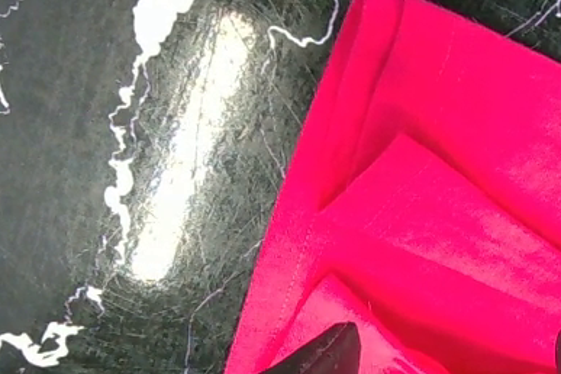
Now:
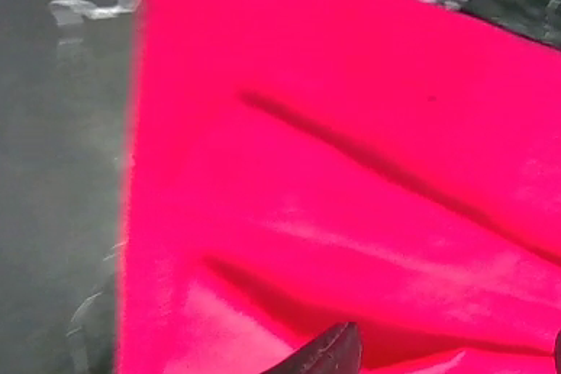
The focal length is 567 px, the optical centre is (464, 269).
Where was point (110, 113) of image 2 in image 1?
[286, 129]
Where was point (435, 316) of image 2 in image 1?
[523, 342]
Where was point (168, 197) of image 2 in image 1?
[317, 210]
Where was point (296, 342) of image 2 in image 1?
[398, 354]
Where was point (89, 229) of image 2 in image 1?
[235, 230]
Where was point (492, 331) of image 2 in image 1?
out of view
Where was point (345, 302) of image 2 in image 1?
[449, 321]
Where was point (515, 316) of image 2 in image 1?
out of view
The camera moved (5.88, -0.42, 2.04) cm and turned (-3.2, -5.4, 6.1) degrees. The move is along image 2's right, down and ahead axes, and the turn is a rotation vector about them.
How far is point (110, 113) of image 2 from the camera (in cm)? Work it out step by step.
Match in image 1: (286, 129)
Lens distortion: small
Without the rotation = (286, 129) rotated by (3.2, 5.4, -6.1) degrees = (326, 116)
Shift in x = 326 - 110 = 216 px
Pixels from centre = 326 - 464 = -138 px
Depth = (focal length * move right - pixels from centre * move ahead) / shift = (567 * 5.88 - (-138) * 2.04) / 216 = (3333.96 - (-281.52)) / 216 = 3615.48 / 216 = 16.7 cm
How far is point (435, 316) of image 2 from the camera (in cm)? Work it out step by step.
Match in image 1: (523, 342)
Lens distortion: small
Without the rotation = (523, 342) rotated by (3.2, 5.4, -6.1) degrees = (583, 301)
Shift in x = 583 - 435 = 148 px
Pixels from centre = 583 - 464 = 119 px
Depth = (focal length * move right - pixels from centre * move ahead) / shift = (567 * 5.88 - 119 * 2.04) / 148 = (3333.96 - 242.76) / 148 = 3091.2 / 148 = 20.9 cm
